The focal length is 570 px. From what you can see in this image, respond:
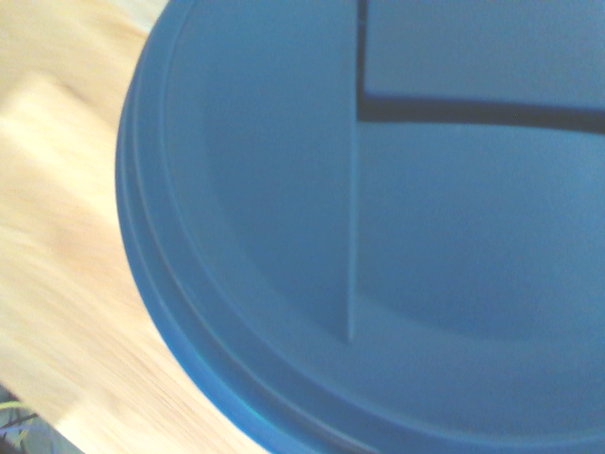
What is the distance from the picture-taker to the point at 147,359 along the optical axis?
460 mm

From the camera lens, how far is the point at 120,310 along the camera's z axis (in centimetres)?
46.3

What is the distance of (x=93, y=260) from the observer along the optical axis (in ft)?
1.53

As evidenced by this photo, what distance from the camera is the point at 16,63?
1.625 feet

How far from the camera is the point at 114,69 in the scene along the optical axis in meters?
0.49

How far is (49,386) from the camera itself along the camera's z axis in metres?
0.46

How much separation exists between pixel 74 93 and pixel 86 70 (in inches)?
0.88

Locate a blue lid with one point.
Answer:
(378, 237)

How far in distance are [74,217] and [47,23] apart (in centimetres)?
17.2

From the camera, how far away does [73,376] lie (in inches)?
18.20

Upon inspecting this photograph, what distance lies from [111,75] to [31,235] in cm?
14.9

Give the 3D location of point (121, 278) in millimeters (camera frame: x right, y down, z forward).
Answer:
(-146, 41, 465)

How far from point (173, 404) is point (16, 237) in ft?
0.61

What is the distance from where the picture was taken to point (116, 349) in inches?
18.18

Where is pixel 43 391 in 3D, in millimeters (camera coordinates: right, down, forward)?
(-207, 130, 463)
